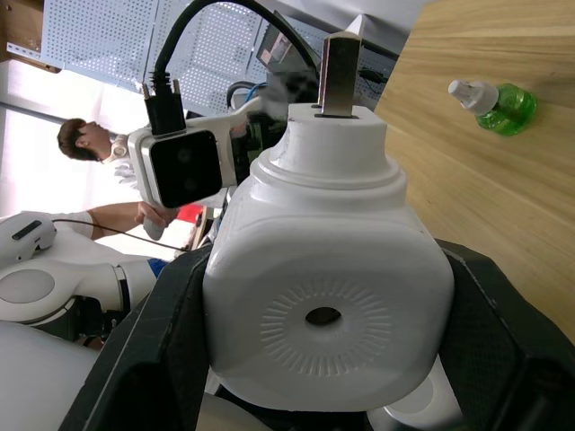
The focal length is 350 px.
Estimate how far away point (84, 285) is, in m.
0.308
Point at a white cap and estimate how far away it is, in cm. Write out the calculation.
Pixel: (478, 96)
Endpoints: (454, 80), (493, 106)
Apparent span = sqrt((493 - 454)**2 + (106 - 80)**2) = 47 px
Real span ~ 4.6 cm
Distance from the camera = focal length * real span / apparent span = 350 * 4.6 / 47 = 34.3 cm
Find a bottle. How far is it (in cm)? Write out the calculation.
Pixel: (504, 108)
Endpoints: (448, 88), (531, 118)
Apparent span = sqrt((531 - 448)**2 + (118 - 88)**2) = 88 px
Real span ~ 9.0 cm
Distance from the camera = focal length * real span / apparent span = 350 * 9.0 / 88 = 35.8 cm
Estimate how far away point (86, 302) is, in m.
0.306
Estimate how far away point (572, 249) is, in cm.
28.3
